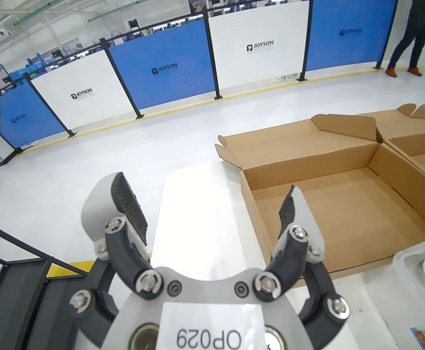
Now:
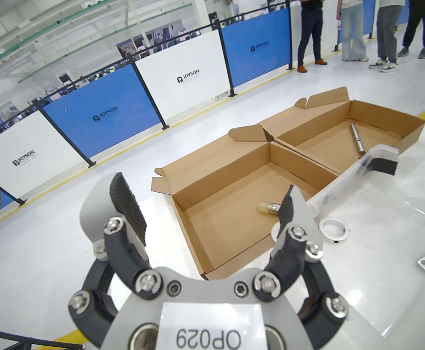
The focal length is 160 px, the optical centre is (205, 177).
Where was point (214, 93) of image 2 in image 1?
[282, 73]
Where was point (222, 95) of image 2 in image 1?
[289, 76]
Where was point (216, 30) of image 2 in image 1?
[307, 1]
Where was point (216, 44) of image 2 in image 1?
[303, 17]
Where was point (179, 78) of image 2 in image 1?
[249, 46]
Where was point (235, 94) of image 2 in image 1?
[305, 79]
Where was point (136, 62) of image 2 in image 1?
[209, 19]
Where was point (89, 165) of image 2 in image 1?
[137, 117]
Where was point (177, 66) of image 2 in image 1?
[251, 32]
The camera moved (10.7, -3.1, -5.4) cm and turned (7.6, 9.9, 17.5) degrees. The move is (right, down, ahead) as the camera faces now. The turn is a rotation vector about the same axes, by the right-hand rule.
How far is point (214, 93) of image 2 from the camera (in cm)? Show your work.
In image 1: (282, 73)
Lens distortion: small
Corrected for the turn = (282, 73) rotated by (-7.6, -9.9, -17.5) degrees = (219, 93)
Shift in x = 219 - 214 = 5 px, too small to triangulate
Depth by eye ≈ 313.9 cm
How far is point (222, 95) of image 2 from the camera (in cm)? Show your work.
In image 1: (289, 76)
Lens distortion: small
Corrected for the turn = (289, 76) rotated by (-7.6, -9.9, -17.5) degrees = (226, 94)
Shift in x = 226 - 222 = 4 px, too small to triangulate
Depth by eye ≈ 332.0 cm
